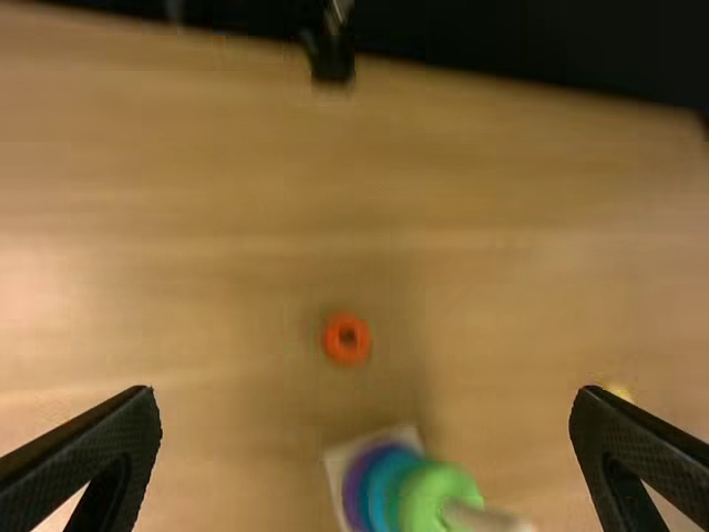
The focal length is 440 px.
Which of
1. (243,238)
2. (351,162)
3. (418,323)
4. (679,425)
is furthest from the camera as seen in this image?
(679,425)

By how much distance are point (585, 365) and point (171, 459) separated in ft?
1.42

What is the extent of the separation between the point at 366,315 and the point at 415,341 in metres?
0.06

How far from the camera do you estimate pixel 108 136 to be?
0.38 m

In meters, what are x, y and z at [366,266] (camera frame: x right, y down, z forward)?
(0.008, 0.003, 0.428)

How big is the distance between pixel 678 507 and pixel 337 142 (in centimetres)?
44.5

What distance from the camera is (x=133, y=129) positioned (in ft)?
1.28

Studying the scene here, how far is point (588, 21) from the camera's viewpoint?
636mm

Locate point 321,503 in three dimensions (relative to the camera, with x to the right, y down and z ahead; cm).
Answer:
(-2.9, 19.0, 34.1)

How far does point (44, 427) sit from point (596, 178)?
680 millimetres

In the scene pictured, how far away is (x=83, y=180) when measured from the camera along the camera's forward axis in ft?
1.18

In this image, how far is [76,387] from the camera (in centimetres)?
30.9

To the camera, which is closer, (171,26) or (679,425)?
(171,26)

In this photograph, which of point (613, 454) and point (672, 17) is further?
point (672, 17)

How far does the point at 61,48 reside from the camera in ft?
1.28

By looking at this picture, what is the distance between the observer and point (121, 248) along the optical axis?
1.153 feet

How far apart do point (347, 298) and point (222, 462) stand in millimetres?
172

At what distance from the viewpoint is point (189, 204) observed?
38.5 cm

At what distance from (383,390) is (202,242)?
0.21m

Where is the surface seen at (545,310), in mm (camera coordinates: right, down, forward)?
(214, 54, 494)

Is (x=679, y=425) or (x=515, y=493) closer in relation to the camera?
(x=515, y=493)

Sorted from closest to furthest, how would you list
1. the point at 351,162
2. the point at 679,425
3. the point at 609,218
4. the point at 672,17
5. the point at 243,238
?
1. the point at 243,238
2. the point at 351,162
3. the point at 679,425
4. the point at 609,218
5. the point at 672,17

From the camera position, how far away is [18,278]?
1.044 ft
